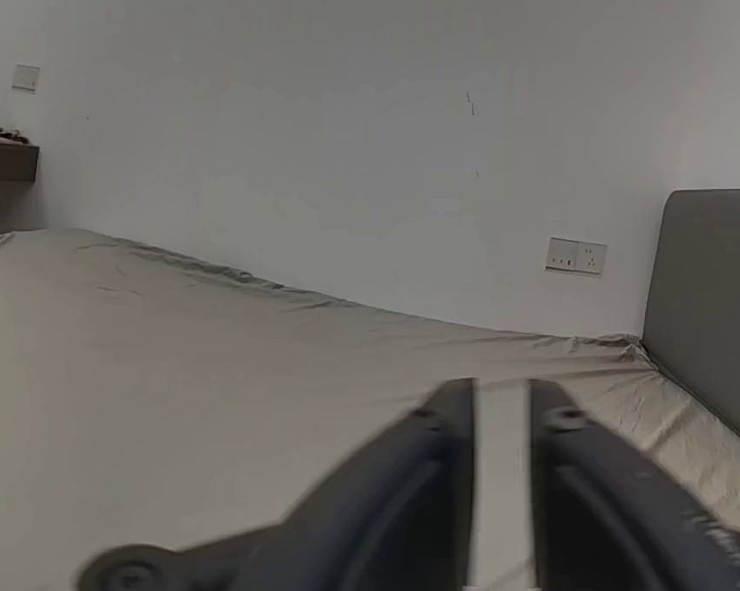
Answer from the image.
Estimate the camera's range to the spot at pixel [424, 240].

57.1 in.

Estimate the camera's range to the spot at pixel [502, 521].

23.3 in.

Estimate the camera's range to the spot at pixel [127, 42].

59.6 in.

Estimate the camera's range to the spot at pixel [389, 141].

55.4 in.

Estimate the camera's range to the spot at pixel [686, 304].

41.1 in.

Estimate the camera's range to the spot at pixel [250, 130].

58.3 in.

